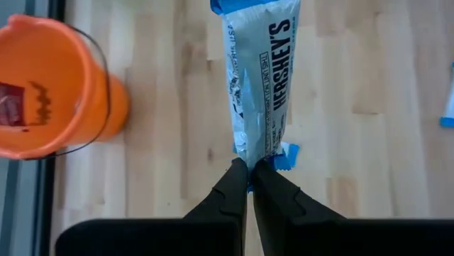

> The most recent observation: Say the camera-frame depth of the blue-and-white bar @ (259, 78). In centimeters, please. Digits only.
8.4
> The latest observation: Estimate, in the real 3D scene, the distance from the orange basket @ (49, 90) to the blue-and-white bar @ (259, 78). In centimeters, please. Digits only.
40.1
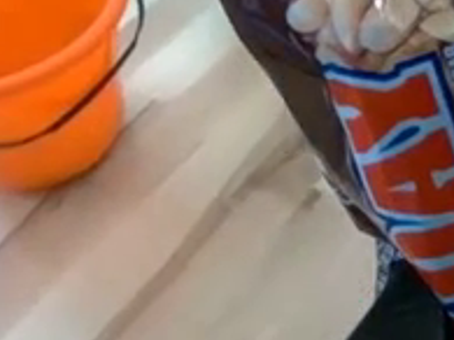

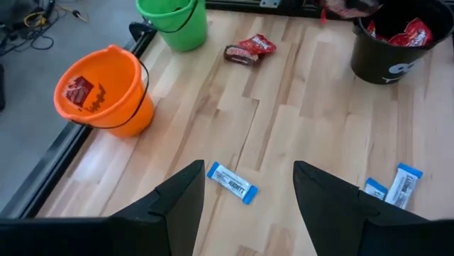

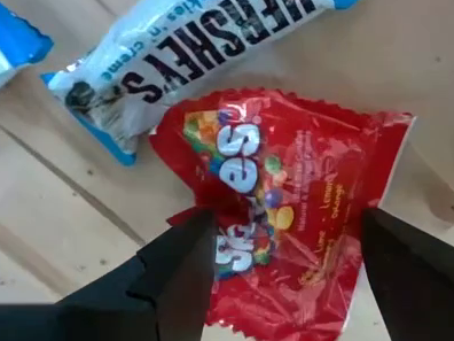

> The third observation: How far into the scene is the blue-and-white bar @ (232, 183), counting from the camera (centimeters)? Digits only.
41.5
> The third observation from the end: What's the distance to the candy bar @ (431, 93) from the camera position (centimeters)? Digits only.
7.3
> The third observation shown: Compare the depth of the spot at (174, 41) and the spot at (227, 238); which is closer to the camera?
spot at (227, 238)
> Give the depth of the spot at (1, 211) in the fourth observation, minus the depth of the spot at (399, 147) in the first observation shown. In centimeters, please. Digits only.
-18.0
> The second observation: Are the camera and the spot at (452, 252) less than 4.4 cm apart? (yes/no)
no
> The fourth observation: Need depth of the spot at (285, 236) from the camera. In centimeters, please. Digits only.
10.1
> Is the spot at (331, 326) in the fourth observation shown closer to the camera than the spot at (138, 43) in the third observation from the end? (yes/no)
yes
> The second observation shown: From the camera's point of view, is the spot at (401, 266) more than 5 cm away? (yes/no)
yes
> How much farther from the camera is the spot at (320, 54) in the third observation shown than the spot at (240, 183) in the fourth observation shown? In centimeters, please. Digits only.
44.0
